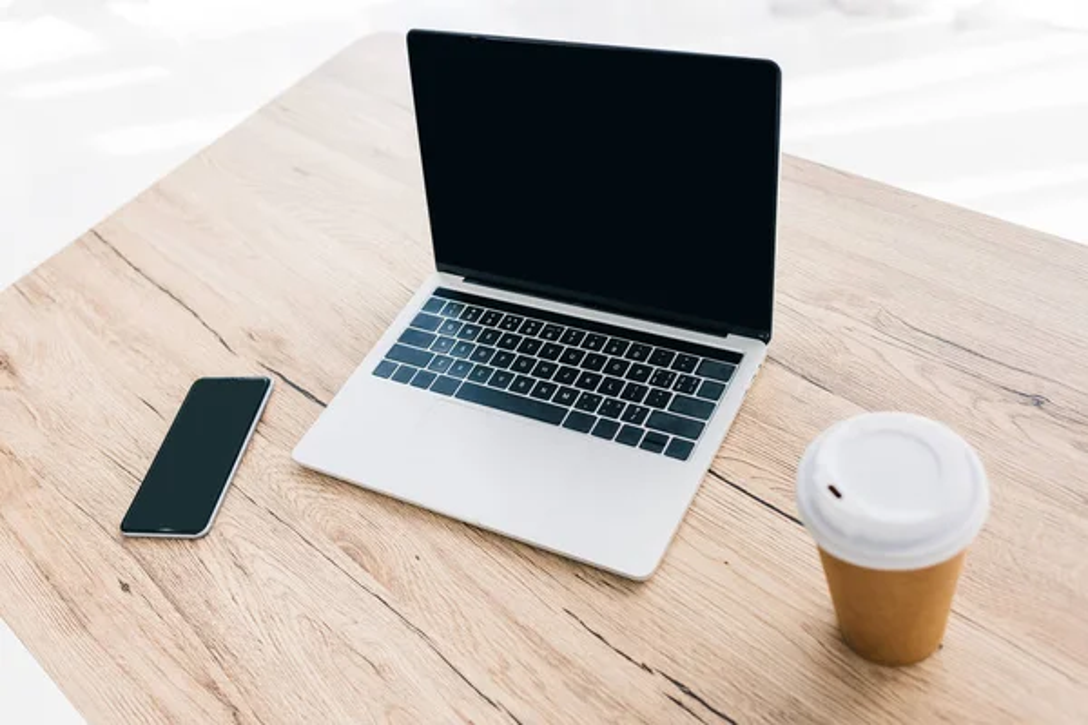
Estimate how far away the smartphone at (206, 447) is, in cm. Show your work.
Edges: (240, 376), (158, 538)
Actual span across the view ~ 15.7 cm
Span in the image = sqrt((240 - 158)**2 + (538 - 376)**2) = 182 px
Focal length ~ 1100 px
Distance from the camera = focal length * actual span / span in the image = 1100 * 15.7 / 182 = 94.9 cm
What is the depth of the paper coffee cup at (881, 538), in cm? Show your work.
Edges: (892, 411), (892, 666)
Actual span across the view ~ 14.4 cm
Span in the image = 666 - 411 = 255 px
Distance from the camera = focal length * actual span / span in the image = 1100 * 14.4 / 255 = 62.1 cm
